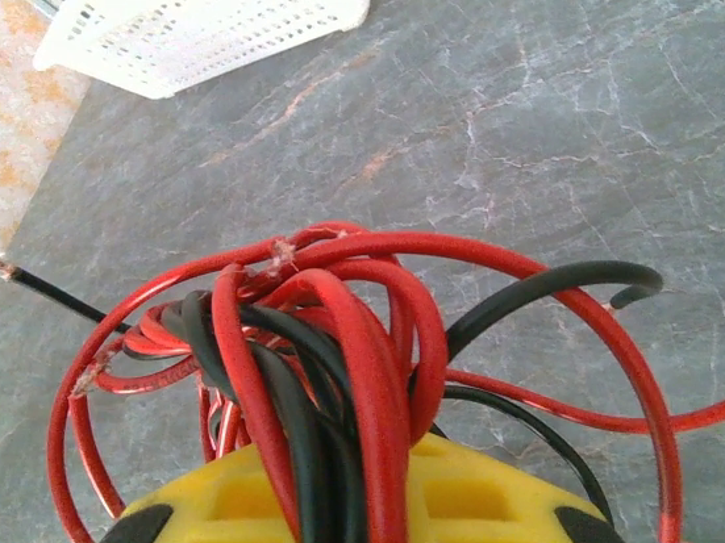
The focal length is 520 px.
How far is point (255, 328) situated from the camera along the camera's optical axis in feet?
0.258

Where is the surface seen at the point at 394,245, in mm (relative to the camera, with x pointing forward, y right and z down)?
(81, 5, -4)

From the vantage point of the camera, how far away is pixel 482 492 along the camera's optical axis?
69 mm

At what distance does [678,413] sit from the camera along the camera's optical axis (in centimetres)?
17.0

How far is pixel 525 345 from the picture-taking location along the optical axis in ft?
0.683

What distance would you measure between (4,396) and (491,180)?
1.528ft

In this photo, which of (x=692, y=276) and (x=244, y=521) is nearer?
(x=244, y=521)

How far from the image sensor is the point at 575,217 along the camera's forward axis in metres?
0.217

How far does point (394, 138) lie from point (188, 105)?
270 mm

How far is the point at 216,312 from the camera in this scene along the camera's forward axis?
2.71 inches

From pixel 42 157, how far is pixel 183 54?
434 mm

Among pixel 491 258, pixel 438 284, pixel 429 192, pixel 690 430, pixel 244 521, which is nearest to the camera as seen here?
pixel 244 521

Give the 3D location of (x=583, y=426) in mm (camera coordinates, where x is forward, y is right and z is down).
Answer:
(184, 79, 55)

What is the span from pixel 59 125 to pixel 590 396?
0.801 metres

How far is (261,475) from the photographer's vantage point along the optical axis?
71mm

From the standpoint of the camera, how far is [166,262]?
1.283 feet

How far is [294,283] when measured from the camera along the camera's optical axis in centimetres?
8.0

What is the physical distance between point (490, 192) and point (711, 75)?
10.0 centimetres

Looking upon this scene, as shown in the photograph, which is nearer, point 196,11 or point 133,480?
point 133,480

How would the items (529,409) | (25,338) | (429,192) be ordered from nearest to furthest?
(529,409) < (429,192) < (25,338)

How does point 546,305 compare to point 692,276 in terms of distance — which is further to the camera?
point 546,305

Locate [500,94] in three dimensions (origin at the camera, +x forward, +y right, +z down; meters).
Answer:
(0.267, 0.073, -0.093)

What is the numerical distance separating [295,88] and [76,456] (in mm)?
306
